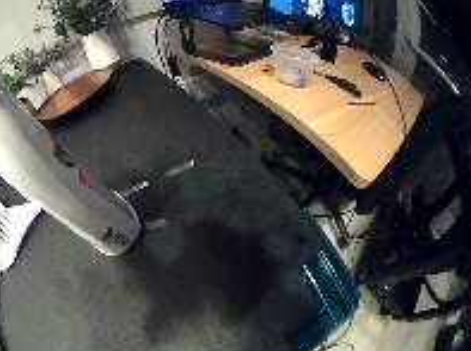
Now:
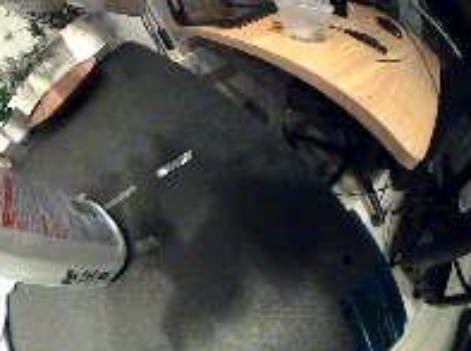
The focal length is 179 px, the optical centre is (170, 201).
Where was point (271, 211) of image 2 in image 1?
[248, 205]
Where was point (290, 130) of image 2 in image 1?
[269, 158]
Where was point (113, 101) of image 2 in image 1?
[127, 112]
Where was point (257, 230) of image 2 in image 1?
[238, 217]
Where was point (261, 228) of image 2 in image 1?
[241, 215]
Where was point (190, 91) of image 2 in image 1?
[194, 116]
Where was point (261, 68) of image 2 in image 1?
[248, 102]
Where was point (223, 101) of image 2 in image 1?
[219, 128]
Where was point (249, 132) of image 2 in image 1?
[236, 153]
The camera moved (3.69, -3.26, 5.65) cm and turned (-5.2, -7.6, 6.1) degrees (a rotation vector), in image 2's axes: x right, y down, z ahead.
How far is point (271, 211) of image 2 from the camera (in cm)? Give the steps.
In image 1: (248, 205)
Lens distortion: too large to triangulate
Estimated depth ≈ 13.6 cm
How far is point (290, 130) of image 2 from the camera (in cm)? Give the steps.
In image 1: (269, 158)
Lens distortion: too large to triangulate
Estimated depth ≈ 80.6 cm
